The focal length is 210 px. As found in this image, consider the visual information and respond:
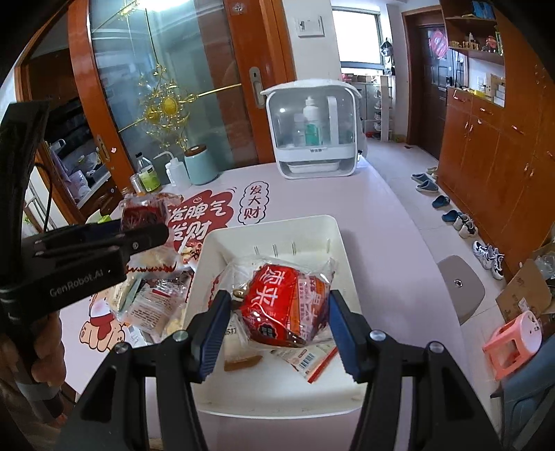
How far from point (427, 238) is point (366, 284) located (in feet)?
4.27

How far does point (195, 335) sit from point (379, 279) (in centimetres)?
35.2

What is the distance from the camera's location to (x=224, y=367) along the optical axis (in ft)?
0.91

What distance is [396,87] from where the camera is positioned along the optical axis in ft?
6.84

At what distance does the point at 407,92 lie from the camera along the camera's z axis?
78.75 inches

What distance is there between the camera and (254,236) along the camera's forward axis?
39.6 centimetres

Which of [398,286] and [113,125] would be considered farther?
[113,125]

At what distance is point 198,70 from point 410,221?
0.83 metres

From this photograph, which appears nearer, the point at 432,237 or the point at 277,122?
the point at 277,122

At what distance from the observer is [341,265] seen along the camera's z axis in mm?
329

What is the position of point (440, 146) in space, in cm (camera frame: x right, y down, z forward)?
(210.5, -119.8, 195.2)

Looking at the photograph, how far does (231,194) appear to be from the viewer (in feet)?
2.13

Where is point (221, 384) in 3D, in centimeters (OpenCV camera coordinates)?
(-8.5, 22.2, 25.9)

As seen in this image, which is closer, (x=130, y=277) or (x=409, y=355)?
(x=409, y=355)

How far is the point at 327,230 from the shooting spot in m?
0.38

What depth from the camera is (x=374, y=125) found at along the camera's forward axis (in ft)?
8.51

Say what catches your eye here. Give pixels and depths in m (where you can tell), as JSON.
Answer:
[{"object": "flat barcoded packet", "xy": [305, 357], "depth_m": 0.269}, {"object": "tray", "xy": [278, 399], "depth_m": 0.236}, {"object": "bright red snack bag", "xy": [288, 309], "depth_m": 0.105}, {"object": "pink stool", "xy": [517, 340]}]

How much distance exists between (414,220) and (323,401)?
1.60 meters
